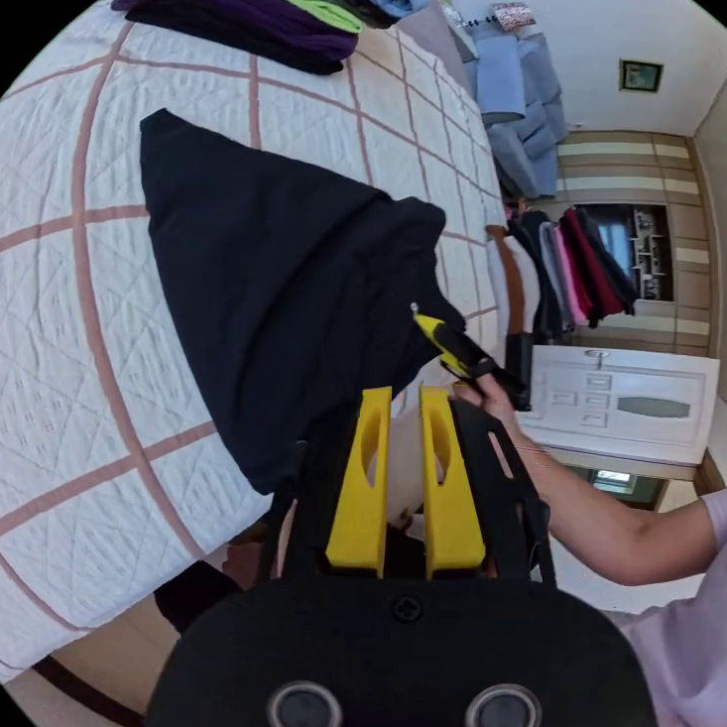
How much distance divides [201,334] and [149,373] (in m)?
0.051

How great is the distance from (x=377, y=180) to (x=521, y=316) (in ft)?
1.892

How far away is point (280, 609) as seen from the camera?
0.041 m

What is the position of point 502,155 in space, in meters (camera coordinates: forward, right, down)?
(1.798, 1.099, -1.813)

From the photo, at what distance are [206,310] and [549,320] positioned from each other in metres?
0.797

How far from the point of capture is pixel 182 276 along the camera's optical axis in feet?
0.603

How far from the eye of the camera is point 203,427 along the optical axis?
211 millimetres

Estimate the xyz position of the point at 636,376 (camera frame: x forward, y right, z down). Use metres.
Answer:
(1.429, 2.025, 0.033)

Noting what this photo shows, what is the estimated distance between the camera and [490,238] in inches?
28.39

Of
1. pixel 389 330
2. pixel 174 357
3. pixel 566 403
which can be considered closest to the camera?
pixel 174 357

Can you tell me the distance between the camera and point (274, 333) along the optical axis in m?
0.244

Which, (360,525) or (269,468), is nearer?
(360,525)

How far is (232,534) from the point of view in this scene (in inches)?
9.20

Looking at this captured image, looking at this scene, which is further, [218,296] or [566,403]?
[566,403]

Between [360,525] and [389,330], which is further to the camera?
[389,330]

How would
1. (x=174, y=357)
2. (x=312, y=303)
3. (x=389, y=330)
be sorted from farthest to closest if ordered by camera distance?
(x=389, y=330) → (x=312, y=303) → (x=174, y=357)

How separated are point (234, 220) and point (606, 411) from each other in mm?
2521

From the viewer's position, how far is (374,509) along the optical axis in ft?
0.228

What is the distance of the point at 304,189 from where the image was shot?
256mm

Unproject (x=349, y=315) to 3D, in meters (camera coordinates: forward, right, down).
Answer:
(0.296, -0.015, -0.051)

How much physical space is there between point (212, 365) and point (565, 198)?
3.944 metres

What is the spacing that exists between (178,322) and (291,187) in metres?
0.166

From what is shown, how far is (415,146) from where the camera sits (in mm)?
451
